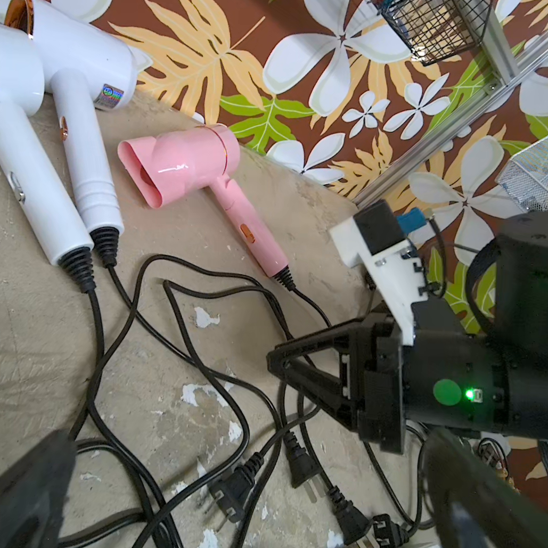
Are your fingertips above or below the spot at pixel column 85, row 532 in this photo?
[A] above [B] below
[A] above
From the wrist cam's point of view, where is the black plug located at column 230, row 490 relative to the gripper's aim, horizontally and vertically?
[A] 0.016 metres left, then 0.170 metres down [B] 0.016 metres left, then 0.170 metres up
[A] 0.016 metres left, then 0.170 metres down
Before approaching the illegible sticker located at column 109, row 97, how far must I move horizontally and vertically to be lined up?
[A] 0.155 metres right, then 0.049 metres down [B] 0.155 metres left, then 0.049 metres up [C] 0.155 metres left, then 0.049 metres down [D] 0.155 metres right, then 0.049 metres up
[B] 0.155 metres left, then 0.049 metres up
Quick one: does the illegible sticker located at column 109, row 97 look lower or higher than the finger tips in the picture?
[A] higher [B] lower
[A] higher
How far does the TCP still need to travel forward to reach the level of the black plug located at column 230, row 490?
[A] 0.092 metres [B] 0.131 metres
[A] 0.092 metres
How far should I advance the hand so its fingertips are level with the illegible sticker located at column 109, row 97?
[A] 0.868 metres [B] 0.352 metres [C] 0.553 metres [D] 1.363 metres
[B] 0.352 metres
